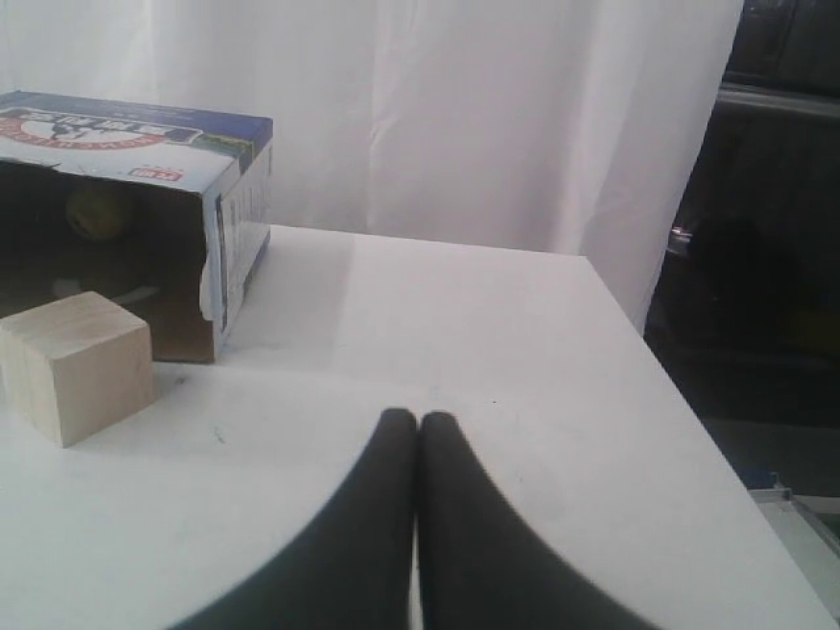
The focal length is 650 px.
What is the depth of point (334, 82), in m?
0.743
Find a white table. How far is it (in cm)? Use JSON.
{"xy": [471, 315], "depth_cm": 59.1}
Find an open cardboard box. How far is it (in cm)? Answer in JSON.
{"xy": [239, 231], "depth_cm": 51.5}
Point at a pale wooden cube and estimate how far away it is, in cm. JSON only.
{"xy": [74, 362], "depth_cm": 36.6}
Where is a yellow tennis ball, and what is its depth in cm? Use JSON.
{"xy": [91, 211], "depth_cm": 60.5}
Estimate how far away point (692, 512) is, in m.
0.389
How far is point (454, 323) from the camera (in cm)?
57.5
